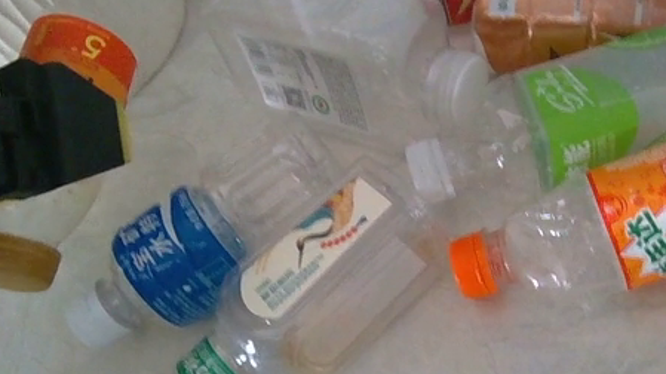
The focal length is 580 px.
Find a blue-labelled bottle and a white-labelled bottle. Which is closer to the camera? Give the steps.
Blue-labelled bottle: pixel (174, 254), depth ≈ 28.6 cm
White-labelled bottle: pixel (358, 257), depth ≈ 25.9 cm
Compare the depths: 25.9 < 28.6
Closer to the camera: white-labelled bottle
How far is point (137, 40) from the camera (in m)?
0.438
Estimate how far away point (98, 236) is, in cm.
38.7
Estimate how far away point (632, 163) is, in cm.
24.5
